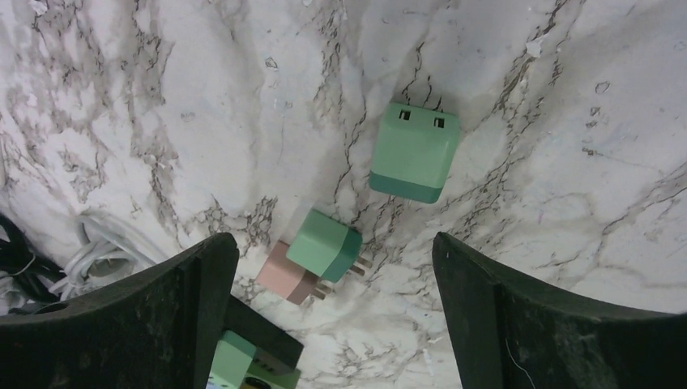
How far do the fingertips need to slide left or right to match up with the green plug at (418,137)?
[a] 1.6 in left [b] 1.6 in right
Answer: b
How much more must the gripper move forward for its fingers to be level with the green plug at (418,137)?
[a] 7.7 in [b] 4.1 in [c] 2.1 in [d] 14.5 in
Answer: c
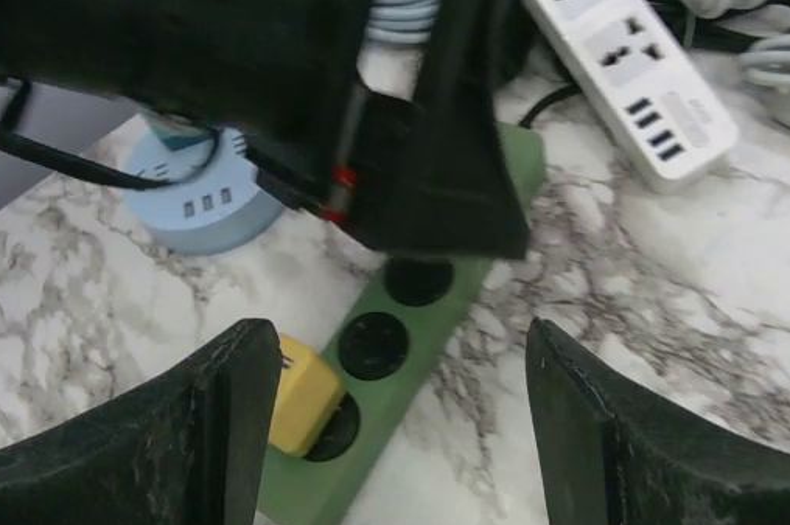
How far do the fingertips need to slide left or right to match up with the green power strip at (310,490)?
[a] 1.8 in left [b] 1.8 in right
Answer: a
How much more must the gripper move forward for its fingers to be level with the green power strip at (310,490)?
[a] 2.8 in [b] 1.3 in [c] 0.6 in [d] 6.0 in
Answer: b
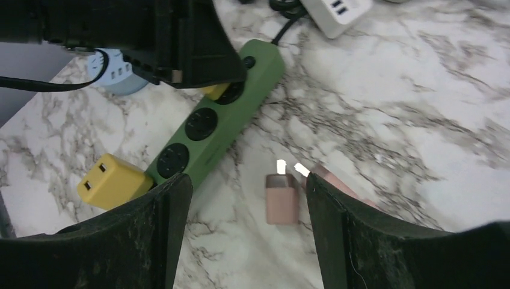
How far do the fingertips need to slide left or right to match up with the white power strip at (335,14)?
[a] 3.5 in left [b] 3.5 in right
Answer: b
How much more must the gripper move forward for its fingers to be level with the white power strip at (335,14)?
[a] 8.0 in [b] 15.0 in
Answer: a
